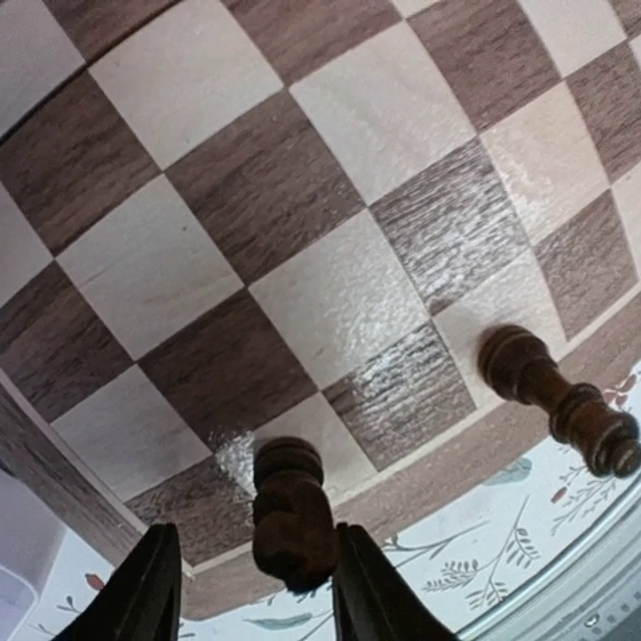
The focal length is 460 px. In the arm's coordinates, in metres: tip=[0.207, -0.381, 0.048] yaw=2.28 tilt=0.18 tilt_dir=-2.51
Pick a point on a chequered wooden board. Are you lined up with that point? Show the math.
Chequered wooden board: pixel (222, 226)
Where the gripper would land: (255, 496)
Offset right in the image ≈ -0.006 m
Offset up in the image ≈ 0.068 m
Image right, in the arm's axes = (cos(yaw), sin(yaw)) = (cos(2.28), sin(2.28)) = (-0.651, 0.759)
Image up, in the arm's axes = (-sin(yaw), cos(yaw)) = (-0.759, -0.651)
Move = offset right × image right + offset up × image up = -0.006 × (-0.651, 0.759) + 0.068 × (-0.759, -0.651) = (-0.048, -0.049) m
Goal = tip + move = (0.207, -0.381) + (-0.048, -0.049) = (0.159, -0.430) m
Length of the move = √((-0.048)² + (-0.049)²) = 0.069 m
Lined up (within 0.02 m)? 0.069 ≥ 0.02, so no
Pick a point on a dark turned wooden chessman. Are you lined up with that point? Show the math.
Dark turned wooden chessman: pixel (516, 363)
Where the gripper would land: (255, 496)
Offset right in the image ≈ 0.058 m
Offset up in the image ≈ 0.040 m
Image right, in the arm's axes = (cos(yaw), sin(yaw)) = (cos(2.28), sin(2.28)) = (-0.651, 0.759)
Image up, in the arm's axes = (-sin(yaw), cos(yaw)) = (-0.759, -0.651)
Move = offset right × image right + offset up × image up = 0.058 × (-0.651, 0.759) + 0.040 × (-0.759, -0.651) = (-0.068, 0.018) m
Goal = tip + move = (0.207, -0.381) + (-0.068, 0.018) = (0.139, -0.363) m
Length of the move = √((-0.068)² + 0.018²) = 0.070 m
Lined up (within 0.02 m)? 0.070 ≥ 0.02, so no
